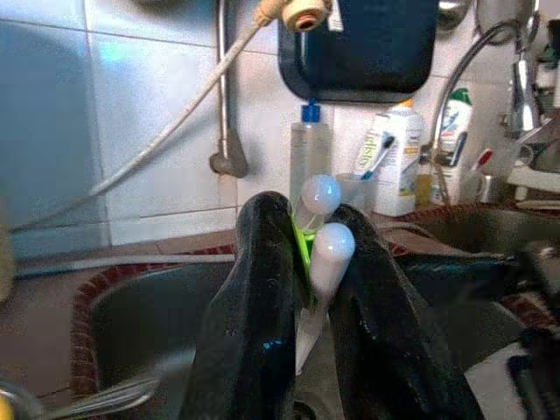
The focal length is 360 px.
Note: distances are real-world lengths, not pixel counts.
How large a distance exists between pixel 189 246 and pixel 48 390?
0.276m

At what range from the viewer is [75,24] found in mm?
423

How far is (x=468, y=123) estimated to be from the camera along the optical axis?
0.715m

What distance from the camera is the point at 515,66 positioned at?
22.79 inches

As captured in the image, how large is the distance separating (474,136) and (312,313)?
0.810m

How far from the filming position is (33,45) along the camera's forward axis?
406mm

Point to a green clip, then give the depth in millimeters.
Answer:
(304, 248), 81 millimeters

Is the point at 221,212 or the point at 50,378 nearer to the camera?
the point at 50,378

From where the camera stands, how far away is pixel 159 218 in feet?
1.698

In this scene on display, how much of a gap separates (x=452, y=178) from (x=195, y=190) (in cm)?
54.2

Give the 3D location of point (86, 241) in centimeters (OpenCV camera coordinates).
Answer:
(-26.3, 4.2, 47.2)

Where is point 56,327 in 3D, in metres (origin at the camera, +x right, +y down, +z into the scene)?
(-0.200, 0.104, 0.310)

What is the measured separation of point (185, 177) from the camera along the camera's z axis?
1.721 ft

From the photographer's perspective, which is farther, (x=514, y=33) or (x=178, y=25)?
(x=514, y=33)

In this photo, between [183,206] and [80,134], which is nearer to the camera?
[80,134]

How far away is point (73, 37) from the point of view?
42.4cm

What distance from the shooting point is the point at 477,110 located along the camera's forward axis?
2.577ft

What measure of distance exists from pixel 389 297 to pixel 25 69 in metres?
0.499
